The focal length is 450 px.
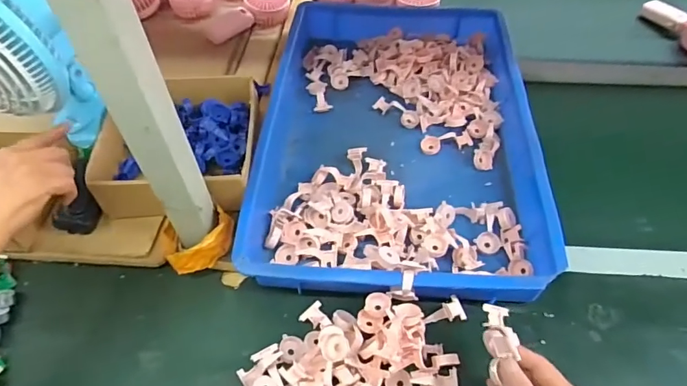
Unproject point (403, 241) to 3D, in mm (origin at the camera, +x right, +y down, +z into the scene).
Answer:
(75, 61, 566)

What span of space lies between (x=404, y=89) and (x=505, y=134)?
17.6 cm

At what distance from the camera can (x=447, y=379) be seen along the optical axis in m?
0.482

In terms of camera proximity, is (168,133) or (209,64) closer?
(168,133)

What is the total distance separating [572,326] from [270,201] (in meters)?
0.397

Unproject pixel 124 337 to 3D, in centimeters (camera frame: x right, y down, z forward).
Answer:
(-25.8, 17.1, 53.2)

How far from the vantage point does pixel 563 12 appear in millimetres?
1267

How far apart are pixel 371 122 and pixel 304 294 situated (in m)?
0.303

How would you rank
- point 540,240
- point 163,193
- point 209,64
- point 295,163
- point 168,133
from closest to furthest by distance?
1. point 168,133
2. point 163,193
3. point 540,240
4. point 295,163
5. point 209,64

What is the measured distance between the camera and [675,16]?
856mm

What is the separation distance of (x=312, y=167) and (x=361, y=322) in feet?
0.857

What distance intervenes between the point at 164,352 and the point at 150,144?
0.254 metres

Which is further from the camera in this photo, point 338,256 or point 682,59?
point 682,59

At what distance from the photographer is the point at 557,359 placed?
504 millimetres

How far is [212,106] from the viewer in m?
0.635

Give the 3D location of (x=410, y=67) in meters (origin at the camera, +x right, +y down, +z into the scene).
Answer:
(0.109, -0.205, 0.736)

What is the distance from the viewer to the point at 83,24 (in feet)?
1.062

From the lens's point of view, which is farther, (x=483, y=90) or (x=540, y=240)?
(x=483, y=90)

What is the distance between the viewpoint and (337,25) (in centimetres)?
83.5

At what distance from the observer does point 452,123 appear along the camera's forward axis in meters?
0.685

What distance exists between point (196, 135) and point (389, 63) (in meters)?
0.334

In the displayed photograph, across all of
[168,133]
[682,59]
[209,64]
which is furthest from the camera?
[682,59]

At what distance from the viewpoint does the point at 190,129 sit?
25.63 inches
